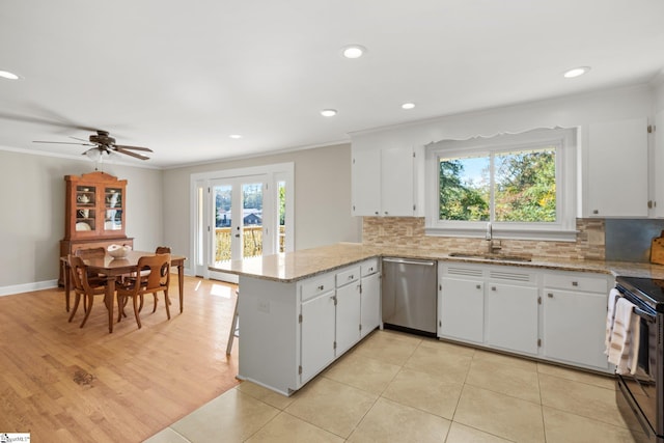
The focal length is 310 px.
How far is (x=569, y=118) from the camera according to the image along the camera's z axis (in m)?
2.81

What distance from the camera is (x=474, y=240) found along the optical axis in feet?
11.4

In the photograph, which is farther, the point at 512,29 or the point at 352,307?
the point at 352,307

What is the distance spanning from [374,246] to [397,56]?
2.41 meters

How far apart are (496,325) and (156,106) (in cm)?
388

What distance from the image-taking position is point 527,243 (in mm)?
3223

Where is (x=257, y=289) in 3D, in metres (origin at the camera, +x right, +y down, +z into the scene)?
(-0.56, 0.52, 2.35)

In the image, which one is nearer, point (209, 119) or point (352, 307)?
point (352, 307)

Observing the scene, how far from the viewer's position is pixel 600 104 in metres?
2.70

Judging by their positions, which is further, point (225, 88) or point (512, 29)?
point (225, 88)

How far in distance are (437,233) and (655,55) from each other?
2250mm

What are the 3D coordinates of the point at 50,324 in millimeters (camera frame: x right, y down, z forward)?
(-3324, 1212, 3652)

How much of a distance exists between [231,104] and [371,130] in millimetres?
1682

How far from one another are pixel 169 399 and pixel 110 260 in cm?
251

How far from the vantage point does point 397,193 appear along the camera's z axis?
3643 millimetres

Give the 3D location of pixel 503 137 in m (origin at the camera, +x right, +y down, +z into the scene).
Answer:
(1.84, -0.90, 3.32)

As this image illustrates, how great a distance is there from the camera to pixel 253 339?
2.38m

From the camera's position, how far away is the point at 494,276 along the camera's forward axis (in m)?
2.85

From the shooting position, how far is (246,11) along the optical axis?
162 cm

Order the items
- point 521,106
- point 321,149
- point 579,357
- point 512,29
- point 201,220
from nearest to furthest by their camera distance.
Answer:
point 512,29 < point 579,357 < point 521,106 < point 321,149 < point 201,220

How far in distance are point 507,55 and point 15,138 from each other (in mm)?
6075

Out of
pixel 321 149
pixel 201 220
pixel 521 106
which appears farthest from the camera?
pixel 201 220

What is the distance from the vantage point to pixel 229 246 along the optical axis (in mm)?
6008
